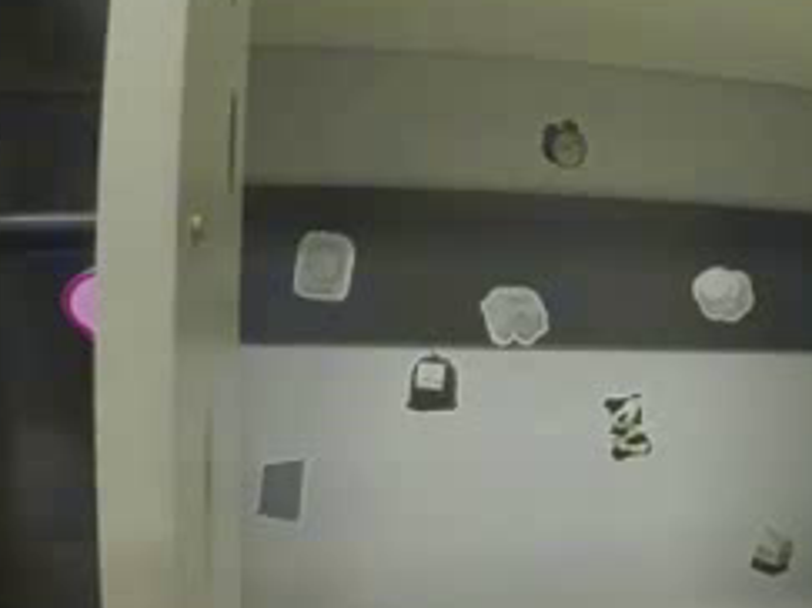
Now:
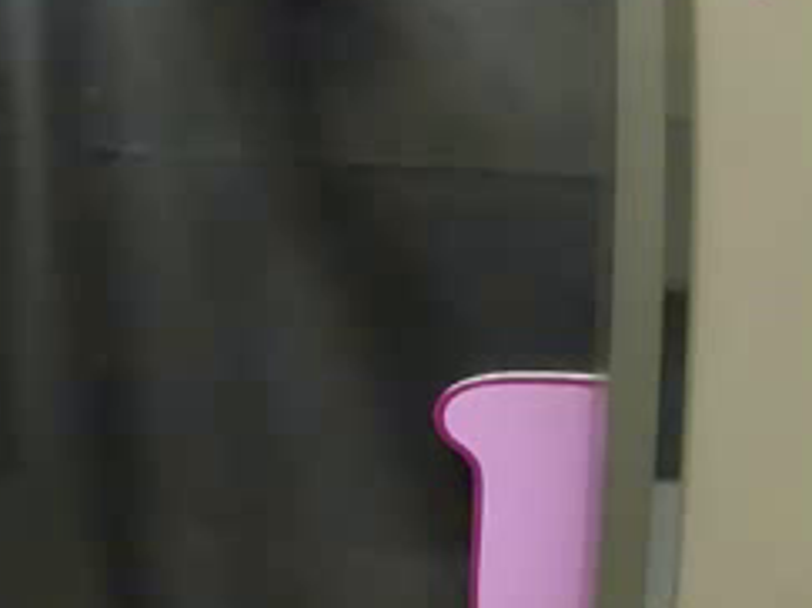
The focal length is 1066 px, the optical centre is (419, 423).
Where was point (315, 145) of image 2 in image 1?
out of view
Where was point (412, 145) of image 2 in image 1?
[42, 79]
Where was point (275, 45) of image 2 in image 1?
out of view
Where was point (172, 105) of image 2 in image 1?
out of view
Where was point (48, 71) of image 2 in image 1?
out of view
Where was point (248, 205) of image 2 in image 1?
out of view
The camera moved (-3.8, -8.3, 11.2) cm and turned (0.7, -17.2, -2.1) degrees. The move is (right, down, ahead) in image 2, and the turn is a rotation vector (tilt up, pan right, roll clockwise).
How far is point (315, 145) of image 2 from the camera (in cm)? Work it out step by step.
In image 1: out of view, so can't triangulate
Depth by eye ≈ 64.3 cm
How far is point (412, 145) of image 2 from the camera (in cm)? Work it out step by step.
In image 1: (42, 79)
Lens distortion: too large to triangulate
Depth by eye ≈ 63.4 cm
